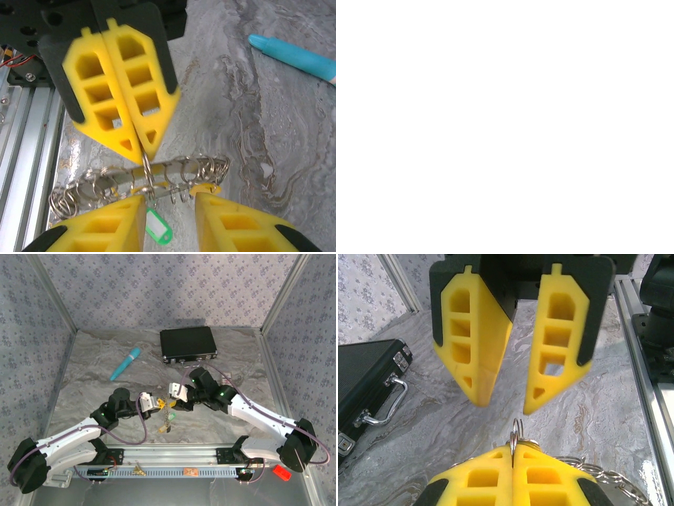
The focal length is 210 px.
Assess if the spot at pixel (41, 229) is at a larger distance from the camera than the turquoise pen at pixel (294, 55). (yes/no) no
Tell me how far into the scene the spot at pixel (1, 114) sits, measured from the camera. ~29.2 centimetres
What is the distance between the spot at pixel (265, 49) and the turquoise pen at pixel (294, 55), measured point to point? ~5.2 centimetres
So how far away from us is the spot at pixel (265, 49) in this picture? ~38.8 centimetres
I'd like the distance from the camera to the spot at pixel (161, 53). ~9.0 centimetres
